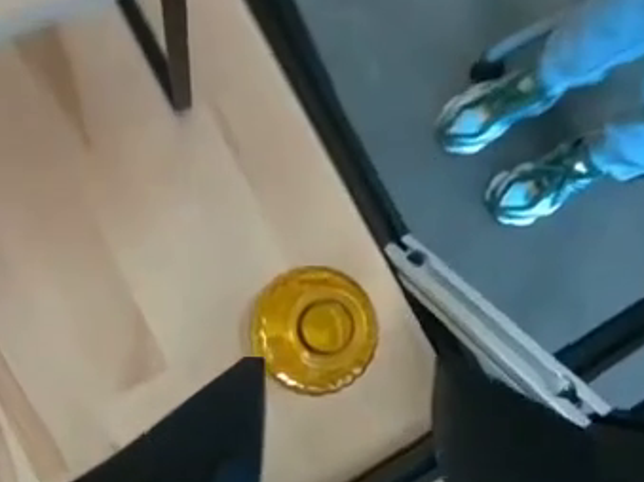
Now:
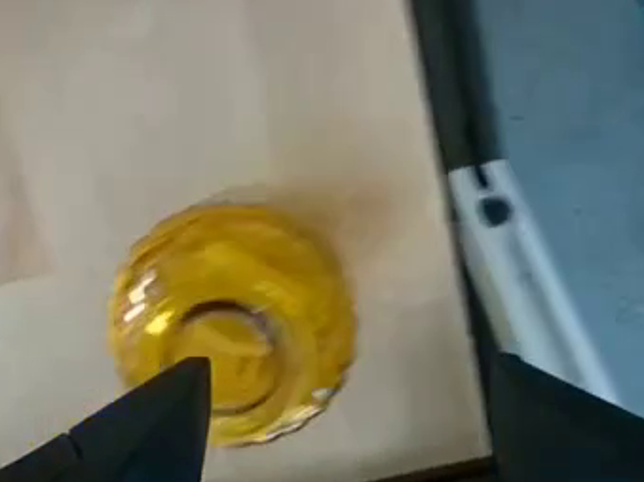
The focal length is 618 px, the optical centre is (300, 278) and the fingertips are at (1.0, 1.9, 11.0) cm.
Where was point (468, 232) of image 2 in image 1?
[406, 274]
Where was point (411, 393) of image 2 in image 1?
[406, 381]
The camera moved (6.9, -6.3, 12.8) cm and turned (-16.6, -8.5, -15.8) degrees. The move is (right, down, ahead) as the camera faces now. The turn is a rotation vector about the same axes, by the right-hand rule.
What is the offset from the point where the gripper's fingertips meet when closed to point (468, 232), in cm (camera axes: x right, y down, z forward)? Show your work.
Match in image 1: (406, 274)
Lens distortion: small
Corrected for the turn = (406, 274) rotated by (16.6, 8.5, 15.8) degrees = (532, 133)
Disparity in y = 133 - 232 = -99 px
Pixels from centre = 133 - 278 = -145 px
Depth = (focal length * move down - pixels from centre * move ahead) / disparity = (618 * (-6.3) - (-145) * 12.8) / (-99) = (-3893.4 - (-1856)) / (-99) = -2037.4 / (-99) = 20.6 cm
Right of the camera = (x - centre x) * depth / focal length = (468 - 300) * 20.6 / 618 = 5.6 cm
Down from the camera = (y - centre y) * depth / focal length = (232 - 278) * 20.6 / 618 = -1.5 cm
Offset = (right, down, depth) - fingertips = (5.6, -1.5, 20.6) - (1.0, 1.9, 11.0) = (4.6, -3.4, 9.6) cm
Between the fingers? no
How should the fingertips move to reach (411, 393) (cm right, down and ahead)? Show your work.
Match in image 1: (406, 381)
Lens distortion: small
Corrected for the turn = (406, 381) rotated by (16.6, 8.5, 15.8) degrees = (493, 242)
Disparity in y = 242 - 393 = -151 px
Pixels from centre = 242 - 278 = -36 px
Depth = (focal length * move down - pixels from centre * move ahead) / disparity = (618 * (-6.3) - (-36) * 12.8) / (-151) = (-3893.4 - (-460.8)) / (-151) = -3432.6 / (-151) = 22.7 cm
Right of the camera = (x - centre x) * depth / focal length = (411 - 300) * 22.7 / 618 = 4.1 cm
Down from the camera = (y - centre y) * depth / focal length = (393 - 278) * 22.7 / 618 = 4.2 cm
Offset = (right, down, depth) - fingertips = (4.1, 4.2, 22.7) - (1.0, 1.9, 11.0) = (3.1, 2.3, 11.7) cm
Between the fingers? no
